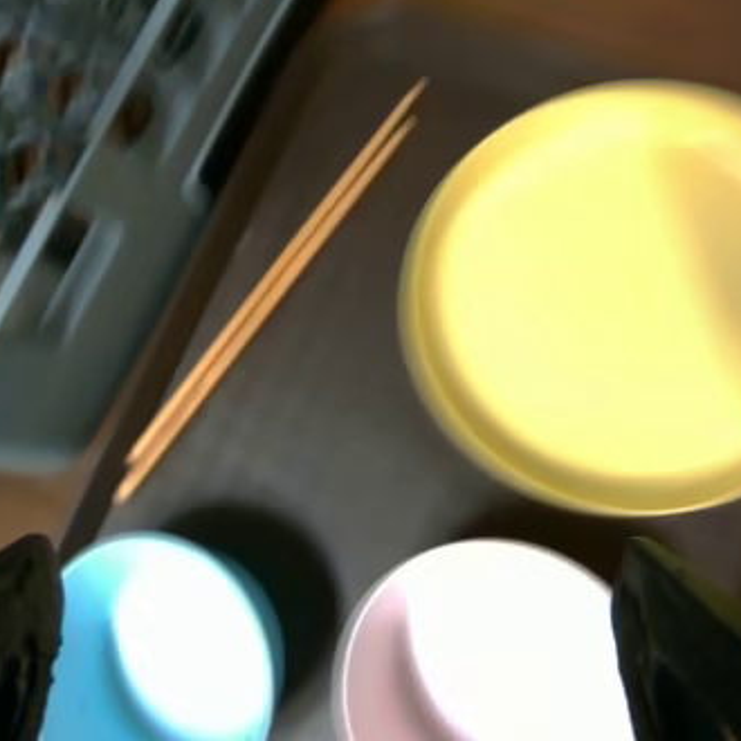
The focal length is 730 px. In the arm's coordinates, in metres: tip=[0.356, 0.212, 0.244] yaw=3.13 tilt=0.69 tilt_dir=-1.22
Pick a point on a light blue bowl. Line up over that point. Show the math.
Light blue bowl: at (171, 647)
Going straight down, the gripper lands at: (484, 519)
Offset right in the picture ≈ -0.153 m
Offset up in the picture ≈ -0.065 m
Picture right, in the arm's axes = (cos(yaw), sin(yaw)) = (cos(3.13), sin(3.13)) = (-1.000, 0.012)
Picture up, in the arm's axes = (-sin(yaw), cos(yaw)) = (-0.012, -1.000)
Move = offset right * picture right + offset up * picture up = -0.153 * (-1.000, 0.012) + (-0.065) * (-0.012, -1.000) = (0.154, 0.063) m
New position = tip + move = (0.356, 0.212) + (0.154, 0.063) = (0.510, 0.275) m
Length of the move = sqrt(0.154^2 + 0.063^2) = 0.166 m
Lined up before the move (within 0.02 m)? 0.166 >= 0.02, so no
